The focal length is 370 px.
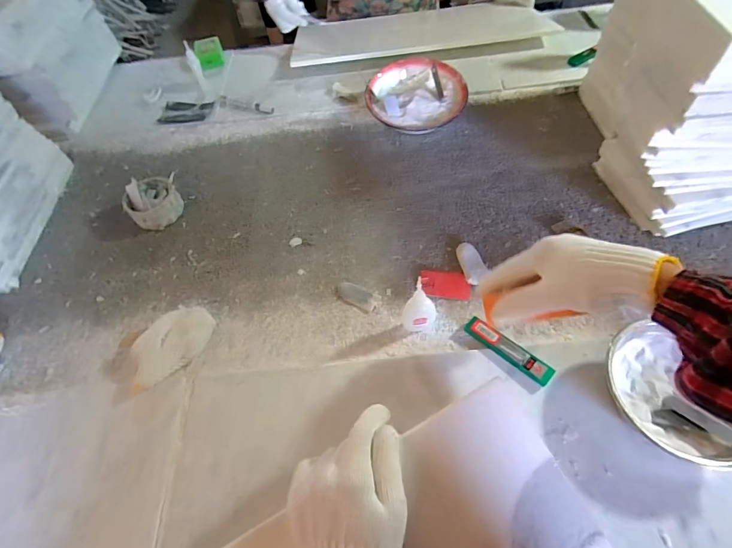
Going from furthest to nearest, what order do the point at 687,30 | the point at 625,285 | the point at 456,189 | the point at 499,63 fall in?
the point at 499,63 → the point at 456,189 → the point at 687,30 → the point at 625,285

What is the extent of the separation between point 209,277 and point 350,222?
0.238 metres

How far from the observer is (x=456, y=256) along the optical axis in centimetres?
55.9

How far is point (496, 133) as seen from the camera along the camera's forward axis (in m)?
0.715

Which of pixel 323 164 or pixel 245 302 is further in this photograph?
pixel 323 164

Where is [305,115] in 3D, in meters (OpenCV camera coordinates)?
(-0.128, -0.335, 0.785)

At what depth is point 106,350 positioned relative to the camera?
52.1 centimetres

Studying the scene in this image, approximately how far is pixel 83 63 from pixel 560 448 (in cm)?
113.0

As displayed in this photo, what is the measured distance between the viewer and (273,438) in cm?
43.1

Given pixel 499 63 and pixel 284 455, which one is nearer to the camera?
pixel 284 455

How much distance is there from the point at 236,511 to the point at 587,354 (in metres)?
0.447

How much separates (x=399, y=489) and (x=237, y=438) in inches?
8.60

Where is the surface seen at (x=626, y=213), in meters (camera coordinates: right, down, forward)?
(0.416, -0.096, 0.595)

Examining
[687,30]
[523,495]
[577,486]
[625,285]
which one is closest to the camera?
[625,285]

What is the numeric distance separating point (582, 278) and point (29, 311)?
0.734 m

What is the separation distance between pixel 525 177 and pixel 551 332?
293 millimetres

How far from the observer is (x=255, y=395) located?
0.463 meters

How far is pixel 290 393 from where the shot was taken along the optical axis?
1.506ft

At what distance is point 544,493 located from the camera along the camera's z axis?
327 mm

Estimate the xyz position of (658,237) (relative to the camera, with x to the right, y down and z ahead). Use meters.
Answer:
(0.437, -0.055, 0.557)

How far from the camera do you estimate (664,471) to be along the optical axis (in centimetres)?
39.0

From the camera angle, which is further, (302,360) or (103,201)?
(103,201)

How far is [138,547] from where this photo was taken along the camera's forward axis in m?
0.388
